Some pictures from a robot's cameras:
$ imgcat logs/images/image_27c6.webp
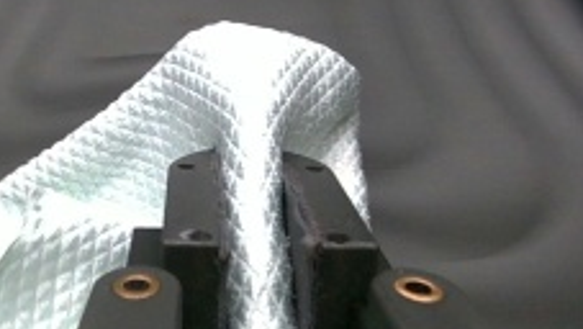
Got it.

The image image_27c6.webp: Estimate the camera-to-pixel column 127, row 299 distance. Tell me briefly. About 6.1 cm.
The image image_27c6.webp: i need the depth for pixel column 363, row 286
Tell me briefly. Its depth is about 7.3 cm.
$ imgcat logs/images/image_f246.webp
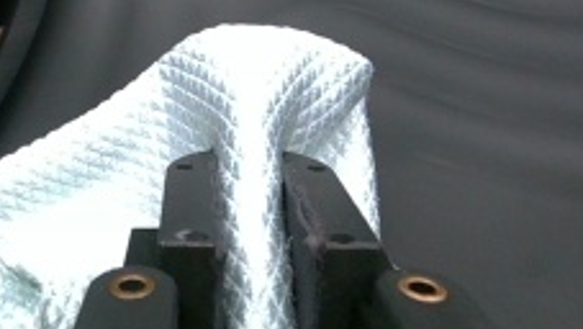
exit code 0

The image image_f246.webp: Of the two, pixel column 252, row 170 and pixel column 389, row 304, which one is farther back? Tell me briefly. Pixel column 252, row 170, by depth.
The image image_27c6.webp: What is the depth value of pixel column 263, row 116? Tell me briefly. Depth: 9.1 cm.
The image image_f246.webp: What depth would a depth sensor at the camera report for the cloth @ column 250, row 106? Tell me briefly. I'd estimate 9.1 cm.
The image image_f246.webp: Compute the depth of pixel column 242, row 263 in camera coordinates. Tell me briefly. 8.3 cm from the camera.
